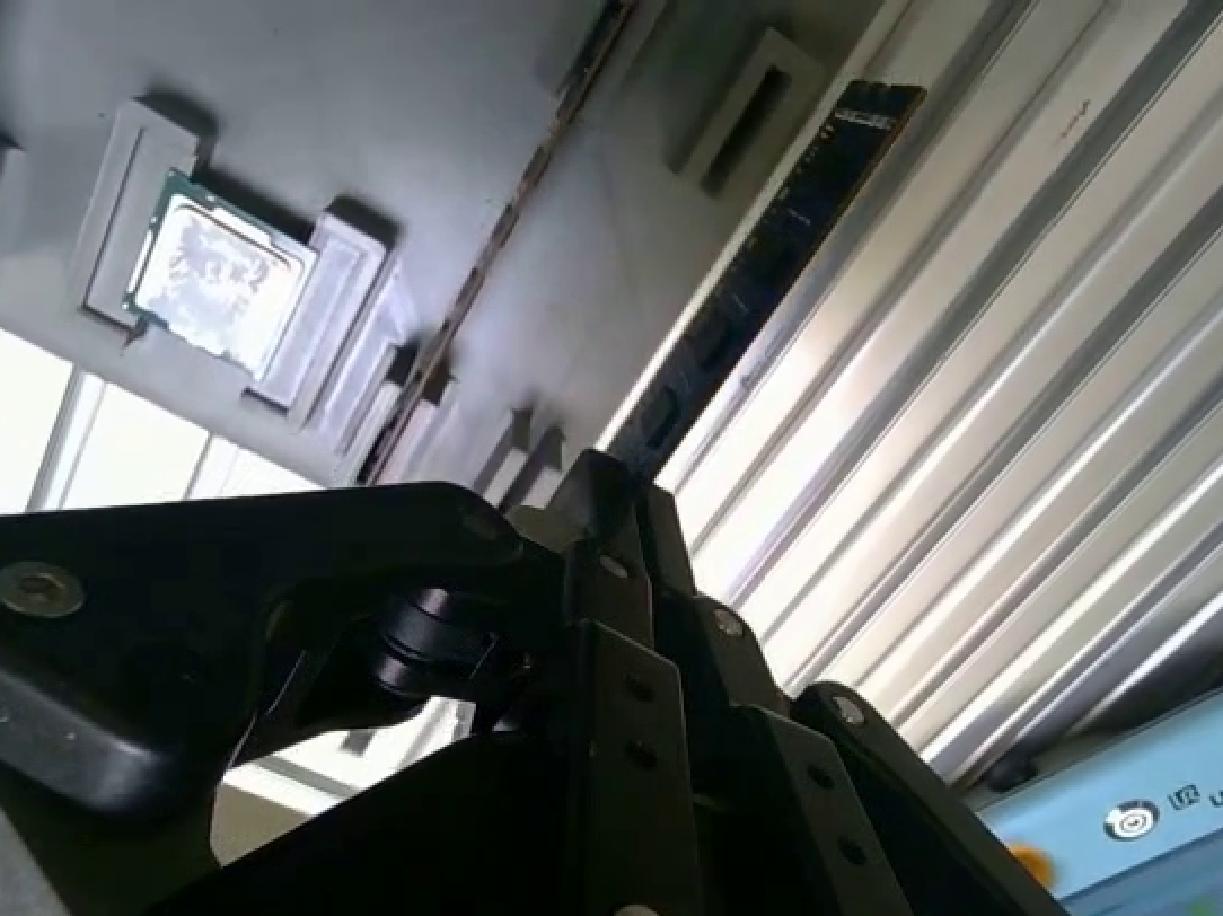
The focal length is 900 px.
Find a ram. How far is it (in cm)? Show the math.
Position in the image: (766, 260)
Endpoints: (628, 466), (890, 85)
Span in the image = √((890 − 628)² + (466 − 85)²) = 462 px
Physical span ≈ 7.2 cm
Distance from the camera = focal length × physical span / span in the image = 900 × 7.2 / 462 = 14.0 cm
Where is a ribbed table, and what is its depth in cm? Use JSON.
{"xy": [1036, 404], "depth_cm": 25.5}
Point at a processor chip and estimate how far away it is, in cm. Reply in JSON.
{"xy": [215, 260], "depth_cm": 21.2}
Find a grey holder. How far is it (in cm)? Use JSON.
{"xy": [405, 138], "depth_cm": 20.9}
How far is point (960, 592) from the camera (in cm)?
28.6
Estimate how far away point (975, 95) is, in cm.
21.6
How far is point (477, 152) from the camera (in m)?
0.211
